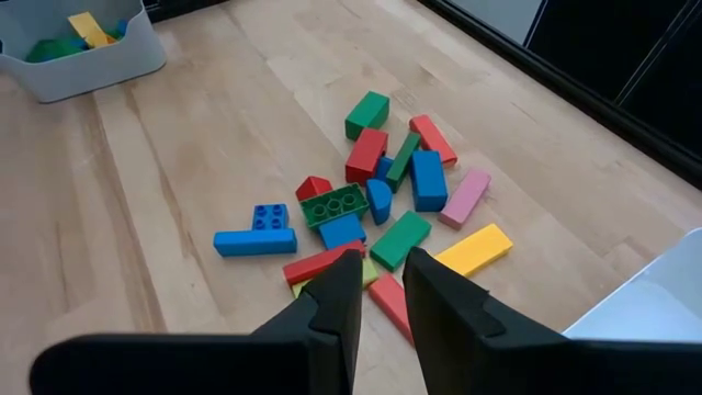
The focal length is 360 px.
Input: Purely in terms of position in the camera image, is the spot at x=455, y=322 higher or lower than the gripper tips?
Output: Lower.
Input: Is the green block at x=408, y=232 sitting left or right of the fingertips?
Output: Right.
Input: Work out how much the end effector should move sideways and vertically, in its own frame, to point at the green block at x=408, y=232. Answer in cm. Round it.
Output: Right: 4 centimeters; down: 10 centimeters.
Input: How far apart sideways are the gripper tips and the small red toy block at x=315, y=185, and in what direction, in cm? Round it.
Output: Left: 5 centimeters.
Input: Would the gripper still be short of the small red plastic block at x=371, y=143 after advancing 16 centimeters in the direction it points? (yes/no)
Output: Yes.
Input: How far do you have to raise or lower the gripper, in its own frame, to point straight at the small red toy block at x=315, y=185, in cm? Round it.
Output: Down: 6 centimeters.
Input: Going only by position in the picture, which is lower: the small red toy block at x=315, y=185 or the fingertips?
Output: The fingertips.
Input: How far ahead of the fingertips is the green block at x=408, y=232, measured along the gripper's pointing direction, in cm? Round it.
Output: Roughly 22 centimeters.
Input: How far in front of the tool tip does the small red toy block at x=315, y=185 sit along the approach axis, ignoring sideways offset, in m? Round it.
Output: Roughly 0.26 meters.
